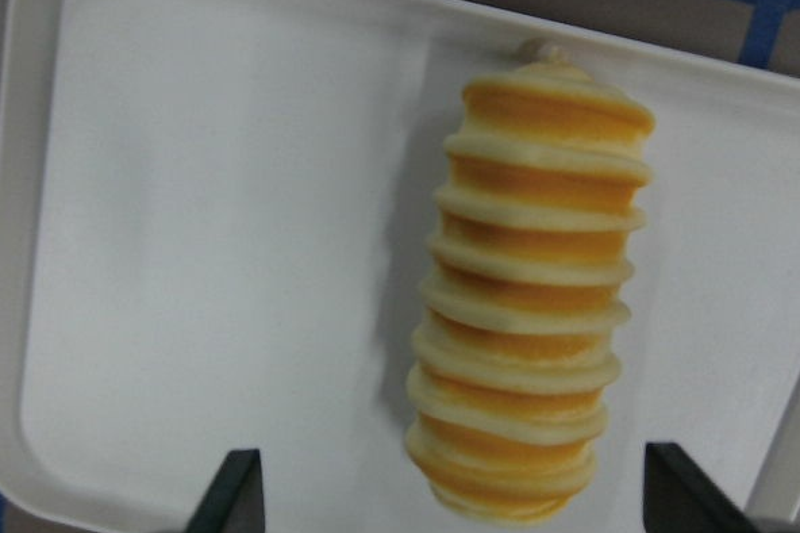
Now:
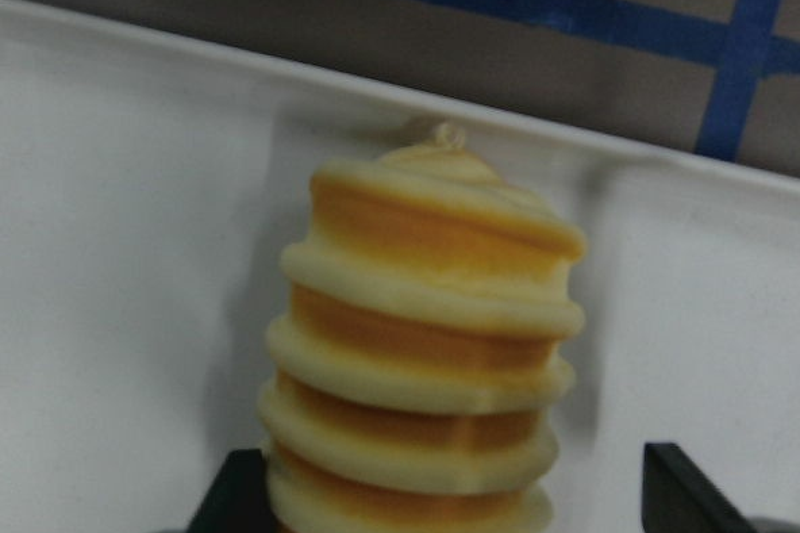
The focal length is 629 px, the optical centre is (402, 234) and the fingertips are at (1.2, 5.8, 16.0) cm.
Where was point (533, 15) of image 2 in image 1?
out of view
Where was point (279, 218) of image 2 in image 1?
[428, 122]
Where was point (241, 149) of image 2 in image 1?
[406, 66]
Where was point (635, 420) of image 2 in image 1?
[685, 260]
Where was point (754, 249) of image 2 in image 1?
[777, 134]
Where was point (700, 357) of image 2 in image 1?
[734, 215]
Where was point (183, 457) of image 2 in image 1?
[357, 300]
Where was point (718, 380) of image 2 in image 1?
[746, 232]
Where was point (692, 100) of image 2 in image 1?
[736, 27]
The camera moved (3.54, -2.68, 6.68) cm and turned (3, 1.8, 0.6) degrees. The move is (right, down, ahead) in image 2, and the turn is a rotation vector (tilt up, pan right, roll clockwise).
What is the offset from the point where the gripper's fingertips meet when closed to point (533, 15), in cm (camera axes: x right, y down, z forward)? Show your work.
Match in image 1: out of view, so can't triangulate
Depth by eye ≈ 14.6 cm
Right of the camera = (x - centre x) × depth / focal length = (533 - 402) × 14.6 / 629 = 3.0 cm
Down from the camera = (y - centre y) × depth / focal length = (15 - 234) × 14.6 / 629 = -5.1 cm
Offset = (right, down, depth) - fingertips = (3.0, -5.1, 14.6) - (1.2, 5.8, 16.0) = (1.8, -10.9, -1.4) cm
Between the fingers? no
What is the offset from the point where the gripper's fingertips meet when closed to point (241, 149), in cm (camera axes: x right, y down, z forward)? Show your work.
Match in image 1: (406, 66)
Lens distortion: small
With the camera's turn undone = (406, 66) rotated by (-3, -1.8, -0.6) degrees = (385, 101)
Shift in x = 385 - 241 = 144 px
Pixels from centre = 385 - 402 = -17 px
Depth = (focal length × move right - pixels from centre × move ahead) / shift = (629 × 3.54 - (-17) × 6.68) / 144 = (2226.66 - (-113.56)) / 144 = 2340.22 / 144 = 16.3 cm
Right of the camera = (x - centre x) × depth / focal length = (241 - 402) × 16.3 / 629 = -4.2 cm
Down from the camera = (y - centre y) × depth / focal length = (149 - 234) × 16.3 / 629 = -2.2 cm
Offset = (right, down, depth) - fingertips = (-4.2, -2.2, 16.3) - (1.2, 5.8, 16.0) = (-5.4, -8.0, 0.3) cm
Between the fingers? no
